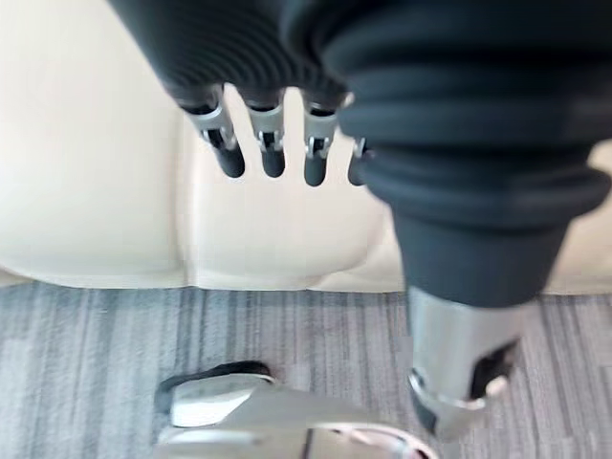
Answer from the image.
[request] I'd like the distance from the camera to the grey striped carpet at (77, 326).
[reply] 51.7 cm.
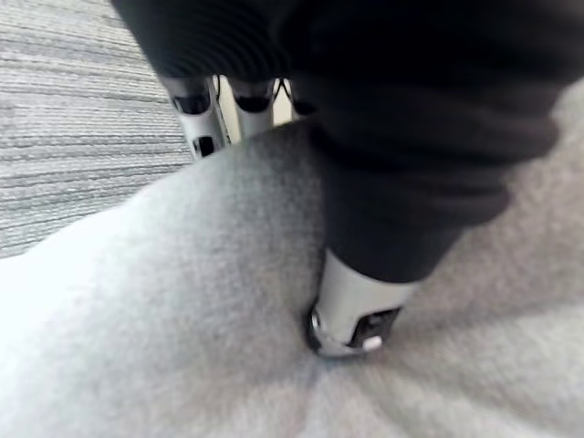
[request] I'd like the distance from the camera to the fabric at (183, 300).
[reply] 7.6 cm.
